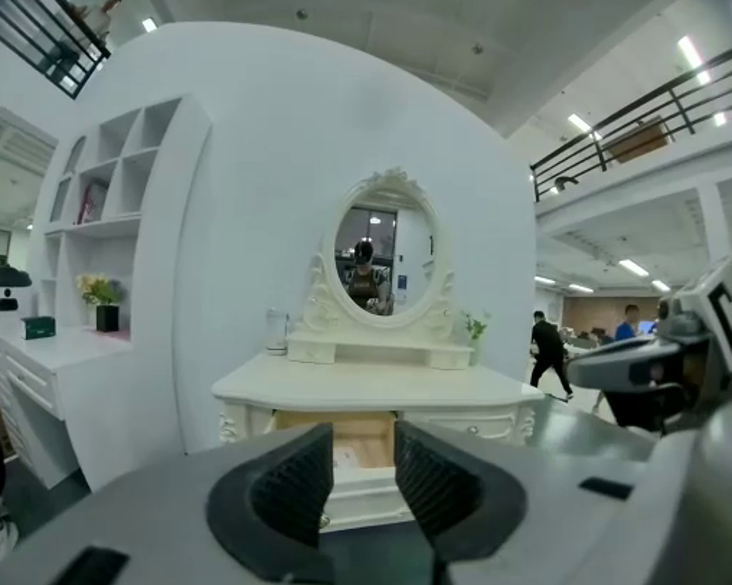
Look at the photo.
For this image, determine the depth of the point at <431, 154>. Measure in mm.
Roughly 1017 mm from the viewpoint.

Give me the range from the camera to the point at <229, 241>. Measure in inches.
Its depth is about 34.7 in.

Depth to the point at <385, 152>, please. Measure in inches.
The point at <385, 152> sits about 38.7 in away.

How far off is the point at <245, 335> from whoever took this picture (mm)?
I'd estimate 861 mm.

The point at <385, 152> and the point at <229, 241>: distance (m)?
My estimate is 0.847 m.

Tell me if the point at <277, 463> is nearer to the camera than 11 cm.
yes

